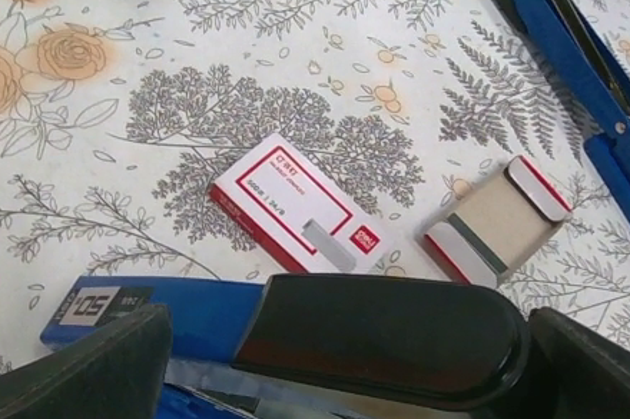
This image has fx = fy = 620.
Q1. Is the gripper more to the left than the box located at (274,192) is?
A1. nope

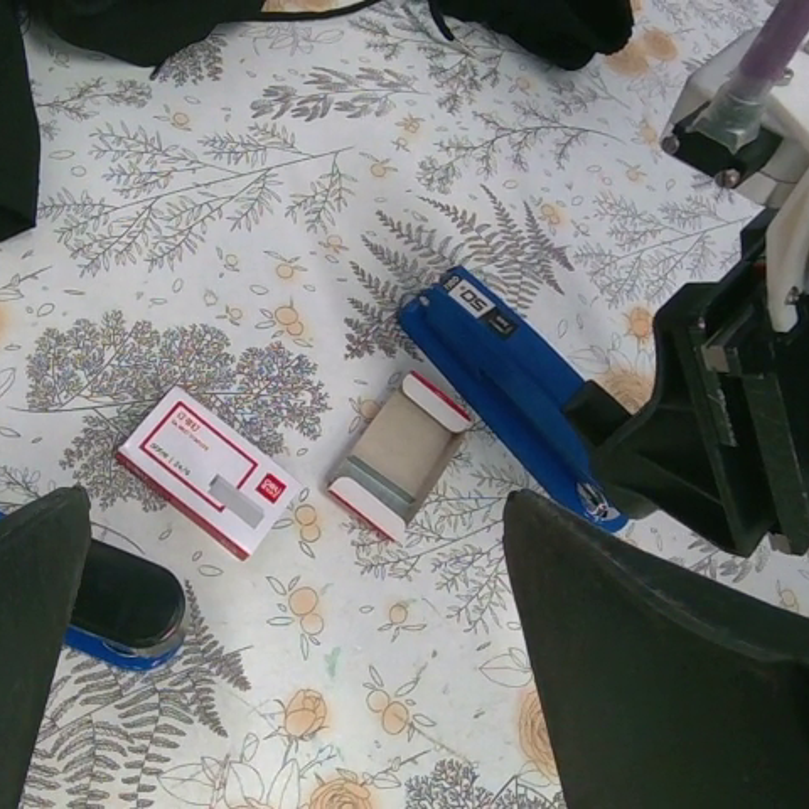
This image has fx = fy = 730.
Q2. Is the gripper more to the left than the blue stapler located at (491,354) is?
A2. yep

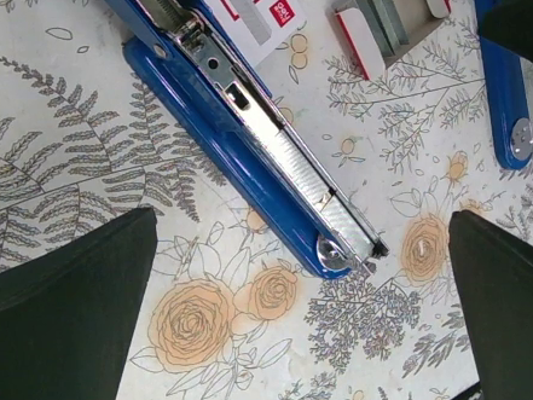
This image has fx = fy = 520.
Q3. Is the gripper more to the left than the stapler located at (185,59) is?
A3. nope

